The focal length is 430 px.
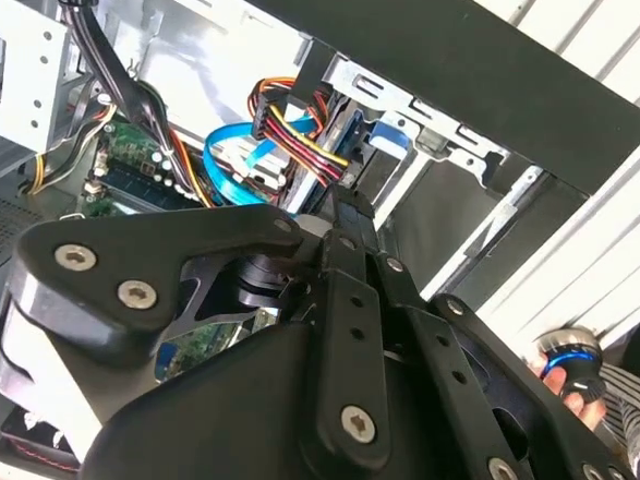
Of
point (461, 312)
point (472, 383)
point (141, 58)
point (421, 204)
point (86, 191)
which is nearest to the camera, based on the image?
point (472, 383)

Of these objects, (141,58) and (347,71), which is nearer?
(347,71)

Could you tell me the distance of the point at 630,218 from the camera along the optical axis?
37.6cm

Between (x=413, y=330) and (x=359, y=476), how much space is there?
0.044 m

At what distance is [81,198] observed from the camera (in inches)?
15.20

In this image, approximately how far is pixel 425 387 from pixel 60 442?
383mm

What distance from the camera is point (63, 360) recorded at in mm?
67

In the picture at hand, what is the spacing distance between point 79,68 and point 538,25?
313 mm

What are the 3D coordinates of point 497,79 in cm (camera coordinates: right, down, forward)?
(6.5, -5.9, 15.6)

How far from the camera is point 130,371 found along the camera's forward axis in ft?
0.238

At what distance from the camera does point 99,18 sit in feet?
0.842

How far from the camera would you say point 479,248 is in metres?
0.202

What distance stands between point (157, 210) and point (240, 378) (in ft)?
1.022

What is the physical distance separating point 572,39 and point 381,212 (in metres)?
0.224

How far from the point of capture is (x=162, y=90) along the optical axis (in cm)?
33.9

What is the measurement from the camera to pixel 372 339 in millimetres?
86

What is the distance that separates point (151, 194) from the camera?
347 mm

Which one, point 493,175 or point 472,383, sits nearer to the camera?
point 472,383

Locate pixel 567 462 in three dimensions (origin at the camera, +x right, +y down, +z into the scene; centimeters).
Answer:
(4.8, 4.3, 8.5)

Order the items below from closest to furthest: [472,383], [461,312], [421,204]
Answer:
[472,383] → [461,312] → [421,204]

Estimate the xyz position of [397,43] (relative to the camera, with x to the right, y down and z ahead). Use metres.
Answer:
(0.027, -0.069, 0.151)

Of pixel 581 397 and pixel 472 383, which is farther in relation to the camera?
pixel 581 397

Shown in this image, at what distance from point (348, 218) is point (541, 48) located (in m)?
0.091
